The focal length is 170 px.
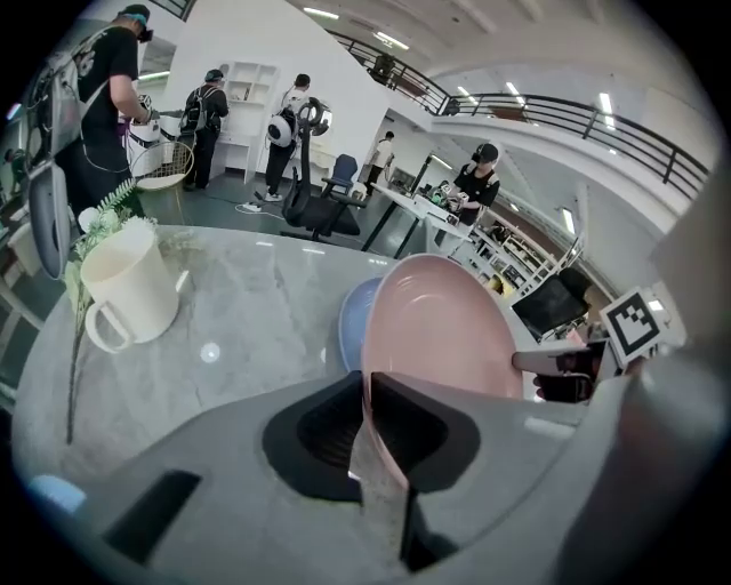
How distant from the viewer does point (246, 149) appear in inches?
80.28

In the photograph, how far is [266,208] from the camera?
6.065 ft

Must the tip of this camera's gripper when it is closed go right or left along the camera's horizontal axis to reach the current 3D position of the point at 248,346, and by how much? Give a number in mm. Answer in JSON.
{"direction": "left", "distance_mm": 136}

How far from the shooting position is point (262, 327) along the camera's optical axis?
7.24 inches

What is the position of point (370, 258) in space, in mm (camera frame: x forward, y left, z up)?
(391, -10, 66)

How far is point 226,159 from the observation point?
203.8cm

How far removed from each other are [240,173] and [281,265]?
3.524m

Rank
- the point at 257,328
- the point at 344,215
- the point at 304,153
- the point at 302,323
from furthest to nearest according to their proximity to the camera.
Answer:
1. the point at 344,215
2. the point at 304,153
3. the point at 302,323
4. the point at 257,328

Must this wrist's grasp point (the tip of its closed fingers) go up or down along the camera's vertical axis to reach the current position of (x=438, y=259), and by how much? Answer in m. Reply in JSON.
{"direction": "up", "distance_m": 0.085}

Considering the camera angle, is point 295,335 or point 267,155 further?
point 267,155

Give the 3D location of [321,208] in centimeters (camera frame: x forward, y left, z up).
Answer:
(121.8, 33.8, 59.7)

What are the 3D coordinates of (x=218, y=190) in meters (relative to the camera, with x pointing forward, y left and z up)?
(1.753, 2.029, 1.338)

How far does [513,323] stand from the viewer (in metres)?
0.485

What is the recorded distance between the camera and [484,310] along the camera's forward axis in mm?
211

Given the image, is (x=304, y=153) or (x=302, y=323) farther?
(x=304, y=153)

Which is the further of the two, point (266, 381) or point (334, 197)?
point (334, 197)

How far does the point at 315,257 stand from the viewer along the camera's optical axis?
12.42 inches

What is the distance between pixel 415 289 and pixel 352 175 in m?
3.321

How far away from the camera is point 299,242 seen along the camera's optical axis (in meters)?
0.329

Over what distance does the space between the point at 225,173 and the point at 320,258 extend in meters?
3.632

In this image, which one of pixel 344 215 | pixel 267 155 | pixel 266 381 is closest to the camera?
pixel 266 381

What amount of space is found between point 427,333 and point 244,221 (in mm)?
2027

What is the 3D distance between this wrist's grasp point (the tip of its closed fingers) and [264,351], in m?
0.133

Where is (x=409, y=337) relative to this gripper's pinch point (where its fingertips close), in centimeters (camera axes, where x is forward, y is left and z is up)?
(5.0, -3.4, 0.5)

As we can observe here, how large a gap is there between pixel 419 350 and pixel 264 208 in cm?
235.3

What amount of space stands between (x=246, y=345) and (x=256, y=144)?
336.3cm

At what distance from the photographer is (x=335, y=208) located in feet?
3.391
